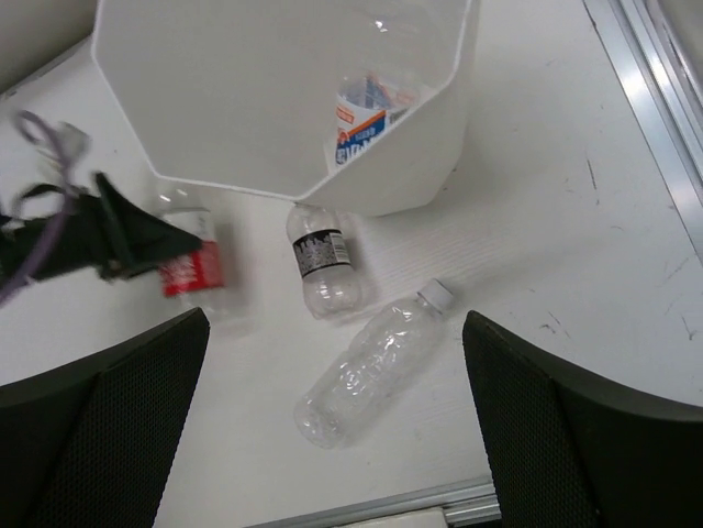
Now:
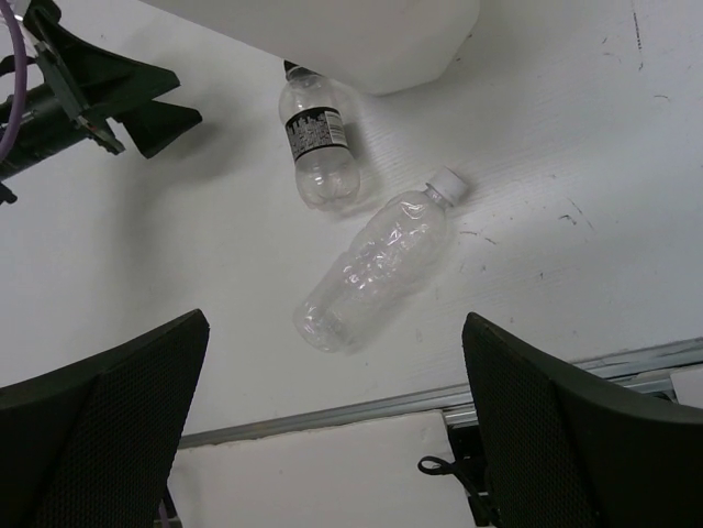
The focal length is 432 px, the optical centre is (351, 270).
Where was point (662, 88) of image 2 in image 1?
[616, 221]
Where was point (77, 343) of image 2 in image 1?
hidden
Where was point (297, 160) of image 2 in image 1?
[304, 276]
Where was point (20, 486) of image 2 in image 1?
on the gripper
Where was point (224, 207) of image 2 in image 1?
[228, 309]
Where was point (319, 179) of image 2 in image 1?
[325, 294]
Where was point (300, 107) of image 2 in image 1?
[308, 229]
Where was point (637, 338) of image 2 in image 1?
hidden
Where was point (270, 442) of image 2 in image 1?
out of view
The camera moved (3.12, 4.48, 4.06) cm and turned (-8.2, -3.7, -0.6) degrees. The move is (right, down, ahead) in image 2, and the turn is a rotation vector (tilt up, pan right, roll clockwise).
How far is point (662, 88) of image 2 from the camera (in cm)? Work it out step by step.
Same point in image 1: (616, 221)
Lens distortion: small
With the camera's turn undone = (616, 221) rotated by (8.2, 3.7, 0.6) degrees = (665, 156)
Shift in y = 156 - 88 = 68 px
Pixels from centre = 156 - 270 = -114 px
Depth = (focal length · move down - pixels from centre · move ahead) / shift = (432 · 4.48 - (-114) · 4.06) / 68 = (1935.36 - (-462.84)) / 68 = 2398.2 / 68 = 35.3 cm
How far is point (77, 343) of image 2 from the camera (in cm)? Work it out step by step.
Same point in image 1: hidden, so can't triangulate
Depth by eye ≈ 64.0 cm
